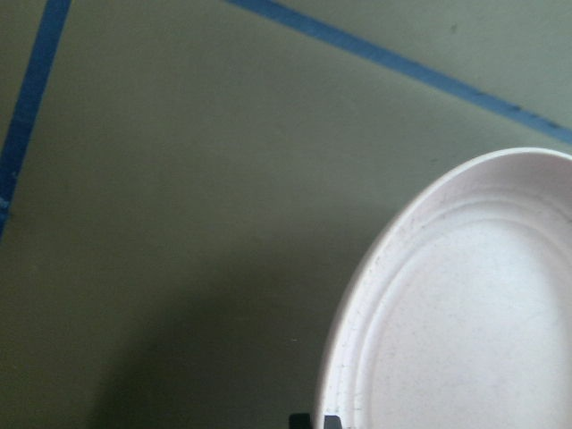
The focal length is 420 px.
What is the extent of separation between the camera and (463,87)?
256mm

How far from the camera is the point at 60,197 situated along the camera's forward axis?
20.3 centimetres

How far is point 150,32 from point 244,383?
19.3 centimetres

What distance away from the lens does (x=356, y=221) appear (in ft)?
0.80

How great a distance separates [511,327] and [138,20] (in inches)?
9.74

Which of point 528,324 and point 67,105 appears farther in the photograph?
point 528,324

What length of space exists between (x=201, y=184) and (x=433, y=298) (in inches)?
5.14

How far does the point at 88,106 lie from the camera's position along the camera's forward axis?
0.667 ft

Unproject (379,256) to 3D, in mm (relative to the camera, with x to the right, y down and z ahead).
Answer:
(42, 18, 187)

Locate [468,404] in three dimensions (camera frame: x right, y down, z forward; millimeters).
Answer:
(92, 94, 209)

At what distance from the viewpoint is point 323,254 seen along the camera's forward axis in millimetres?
239

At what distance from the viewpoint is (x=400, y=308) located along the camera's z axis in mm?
198

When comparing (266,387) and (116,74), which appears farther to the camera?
(266,387)

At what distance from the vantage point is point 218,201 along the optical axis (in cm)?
22.2

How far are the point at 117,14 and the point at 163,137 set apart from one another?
0.205 feet

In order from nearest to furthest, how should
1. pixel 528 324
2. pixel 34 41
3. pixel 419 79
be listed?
pixel 34 41
pixel 528 324
pixel 419 79

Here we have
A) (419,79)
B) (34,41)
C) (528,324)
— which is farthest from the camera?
(419,79)

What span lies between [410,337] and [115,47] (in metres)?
0.20

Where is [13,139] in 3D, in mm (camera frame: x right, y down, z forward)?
(-129, -37, 196)

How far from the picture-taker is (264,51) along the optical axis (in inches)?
8.78

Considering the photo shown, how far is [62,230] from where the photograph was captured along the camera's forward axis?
0.669ft

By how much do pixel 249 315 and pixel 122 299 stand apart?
6.7cm

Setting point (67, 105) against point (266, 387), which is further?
point (266, 387)
